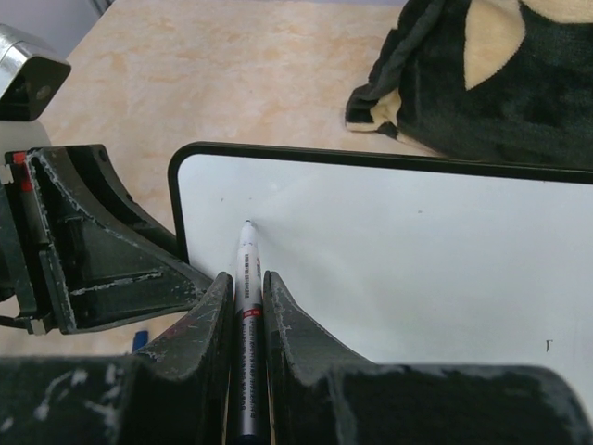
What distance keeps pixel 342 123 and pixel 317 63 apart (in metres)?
0.110

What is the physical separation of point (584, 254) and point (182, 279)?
186 mm

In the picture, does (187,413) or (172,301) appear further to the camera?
(172,301)

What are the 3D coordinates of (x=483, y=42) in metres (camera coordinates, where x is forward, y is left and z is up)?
(0.303, -0.135, 0.131)

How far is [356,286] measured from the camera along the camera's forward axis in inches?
8.19

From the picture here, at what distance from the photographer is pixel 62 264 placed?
0.651 feet

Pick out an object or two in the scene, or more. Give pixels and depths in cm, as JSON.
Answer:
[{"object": "silver marker", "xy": [246, 307], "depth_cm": 12.0}]

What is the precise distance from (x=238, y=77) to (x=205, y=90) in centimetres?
4.6

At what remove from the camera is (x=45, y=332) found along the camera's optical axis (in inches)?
7.73

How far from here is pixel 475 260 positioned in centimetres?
18.5

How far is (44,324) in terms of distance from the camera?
0.196m

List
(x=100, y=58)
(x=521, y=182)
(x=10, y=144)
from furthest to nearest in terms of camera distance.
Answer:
(x=100, y=58) > (x=10, y=144) > (x=521, y=182)

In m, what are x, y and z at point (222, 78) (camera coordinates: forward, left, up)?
(0.517, 0.097, 0.188)

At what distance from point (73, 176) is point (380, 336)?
18.5 centimetres

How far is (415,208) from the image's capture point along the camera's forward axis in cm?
18.1

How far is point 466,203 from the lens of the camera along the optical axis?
0.175 meters

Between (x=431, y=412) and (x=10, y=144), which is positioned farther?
(x=10, y=144)

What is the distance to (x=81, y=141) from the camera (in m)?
0.492
